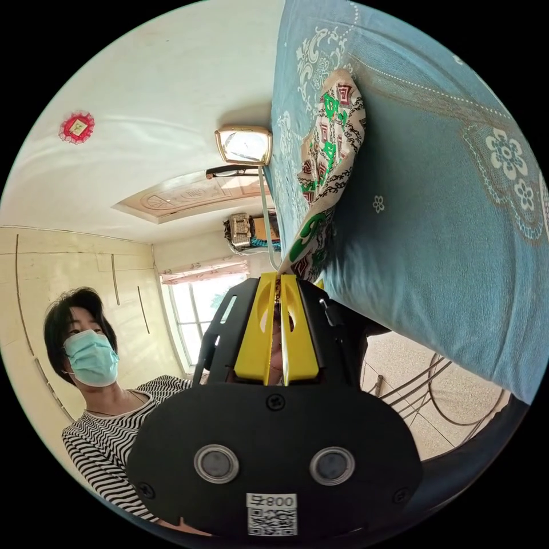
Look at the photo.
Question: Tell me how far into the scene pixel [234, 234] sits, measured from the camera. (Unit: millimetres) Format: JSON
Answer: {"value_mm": 2880}

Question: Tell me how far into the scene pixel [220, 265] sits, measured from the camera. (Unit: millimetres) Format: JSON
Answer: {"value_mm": 3799}

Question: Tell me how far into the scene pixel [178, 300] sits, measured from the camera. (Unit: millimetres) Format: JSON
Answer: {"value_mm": 4244}

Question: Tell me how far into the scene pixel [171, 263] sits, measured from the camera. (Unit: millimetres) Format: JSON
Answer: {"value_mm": 3742}

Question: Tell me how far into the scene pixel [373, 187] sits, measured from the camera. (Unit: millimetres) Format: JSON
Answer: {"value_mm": 197}

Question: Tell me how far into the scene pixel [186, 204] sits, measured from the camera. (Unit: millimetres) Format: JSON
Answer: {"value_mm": 2251}

